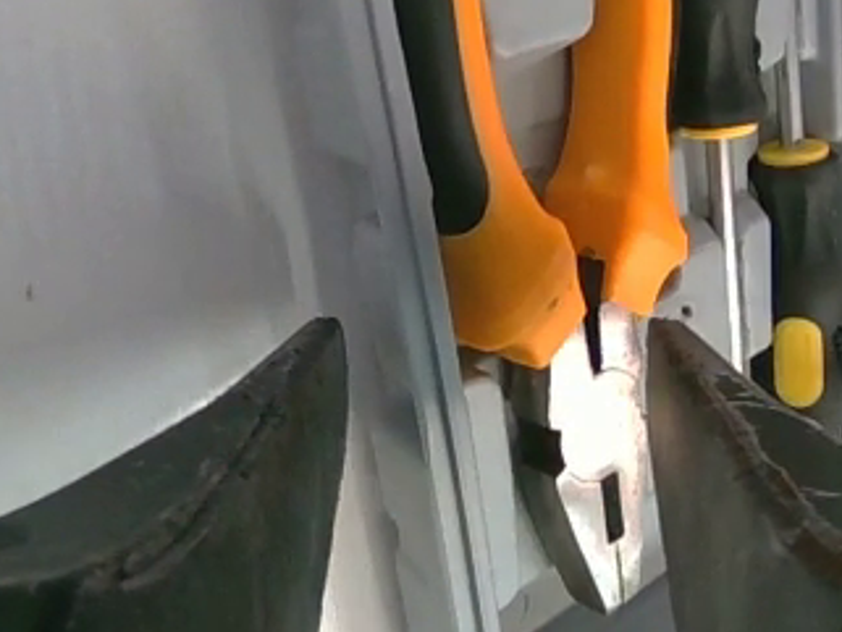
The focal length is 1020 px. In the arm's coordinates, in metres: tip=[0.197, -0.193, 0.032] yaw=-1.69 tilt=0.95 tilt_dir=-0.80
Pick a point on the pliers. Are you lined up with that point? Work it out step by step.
Pliers: at (557, 276)
Going straight down, the gripper lands at: (488, 344)
Gap right in the picture ~ 0.010 m
Gap up in the picture ~ 0.009 m
Picture right, in the arm's axes = (cos(yaw), sin(yaw)) = (cos(-1.69), sin(-1.69)) = (-0.119, -0.993)
Picture up, in the arm's axes = (-sin(yaw), cos(yaw)) = (0.993, -0.119)
Move = gap right * picture right + gap up * picture up = 0.010 * (-0.119, -0.993) + 0.009 * (0.993, -0.119) = (0.008, -0.011) m
Target = tip + move = (0.197, -0.193) + (0.008, -0.011) = (0.205, -0.204) m
Length of the move = sqrt(0.008**2 + (-0.011)**2) = 0.014 m
Lined up (within 0.02 m)? 0.014 < 0.02, so yes
